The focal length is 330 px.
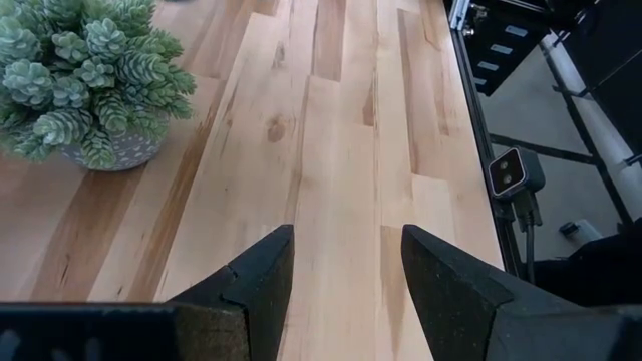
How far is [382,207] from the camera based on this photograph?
33.2cm

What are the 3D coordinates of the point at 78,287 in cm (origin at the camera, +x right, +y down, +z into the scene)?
(-17.8, 7.6, 23.4)

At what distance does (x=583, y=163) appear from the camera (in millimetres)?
1909

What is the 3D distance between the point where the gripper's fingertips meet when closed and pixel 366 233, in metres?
0.21

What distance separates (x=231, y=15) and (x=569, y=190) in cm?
200.2

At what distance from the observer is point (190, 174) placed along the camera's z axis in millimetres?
301

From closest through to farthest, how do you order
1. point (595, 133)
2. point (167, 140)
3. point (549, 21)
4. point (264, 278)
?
point (264, 278)
point (167, 140)
point (549, 21)
point (595, 133)

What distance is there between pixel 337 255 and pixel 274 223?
64mm

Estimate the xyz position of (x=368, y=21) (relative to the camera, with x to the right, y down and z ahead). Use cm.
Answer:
(7.1, -25.3, 50.6)

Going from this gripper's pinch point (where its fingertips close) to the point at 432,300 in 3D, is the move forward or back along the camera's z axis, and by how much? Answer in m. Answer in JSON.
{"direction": "back", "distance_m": 0.025}

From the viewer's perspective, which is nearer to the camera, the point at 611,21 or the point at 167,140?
the point at 167,140

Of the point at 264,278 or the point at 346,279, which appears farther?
the point at 346,279

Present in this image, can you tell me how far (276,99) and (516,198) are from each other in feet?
0.93

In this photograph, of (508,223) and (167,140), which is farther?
(508,223)

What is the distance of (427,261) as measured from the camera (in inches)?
3.40

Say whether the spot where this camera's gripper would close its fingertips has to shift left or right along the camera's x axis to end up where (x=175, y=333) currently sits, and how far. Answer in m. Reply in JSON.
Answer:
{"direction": "left", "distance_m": 0.026}

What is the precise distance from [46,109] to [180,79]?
84mm

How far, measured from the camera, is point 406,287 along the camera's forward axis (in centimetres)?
29.3

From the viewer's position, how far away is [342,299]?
274 millimetres

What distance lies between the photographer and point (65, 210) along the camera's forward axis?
259 mm

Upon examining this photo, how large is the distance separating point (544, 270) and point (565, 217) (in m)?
1.66

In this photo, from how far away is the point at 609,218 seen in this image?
171.8cm

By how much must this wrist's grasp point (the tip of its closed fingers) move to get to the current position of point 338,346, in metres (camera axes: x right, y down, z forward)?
(0.002, 0.109, 0.145)

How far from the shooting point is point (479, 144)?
41.4 centimetres

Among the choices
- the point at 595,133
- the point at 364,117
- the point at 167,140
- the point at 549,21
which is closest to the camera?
the point at 167,140

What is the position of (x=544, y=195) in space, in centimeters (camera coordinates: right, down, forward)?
(116.3, 6.2, 169.5)

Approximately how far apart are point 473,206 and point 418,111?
0.459 ft
